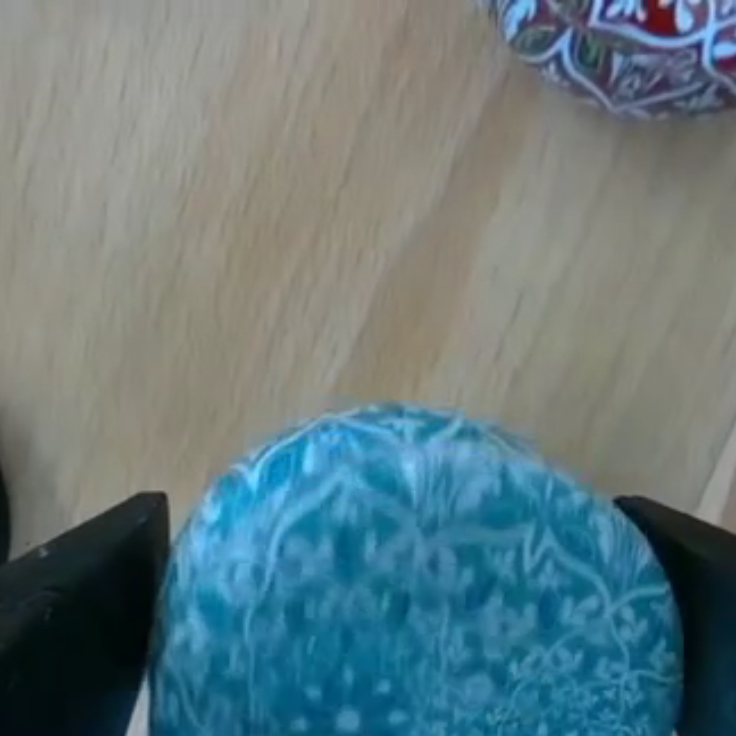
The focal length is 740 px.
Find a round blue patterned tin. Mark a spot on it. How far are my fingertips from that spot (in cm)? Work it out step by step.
Where the fingertips would meet: pixel (394, 545), depth ≈ 11.0 cm
Round blue patterned tin: pixel (419, 668), depth ≈ 7.6 cm
Forward = object depth - fingertip depth = 7.6 - 11.0 = -3.4 cm
Right of the fingertips ≈ 0.0 cm
Down from the fingertips ≈ 0.7 cm
Total distance = √(forward² + right² + down²) = √((-3.4)² + 0.0² + 0.7²) = 3.5 cm
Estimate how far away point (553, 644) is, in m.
0.077
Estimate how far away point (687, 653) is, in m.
0.087
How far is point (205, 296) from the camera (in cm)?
27.2
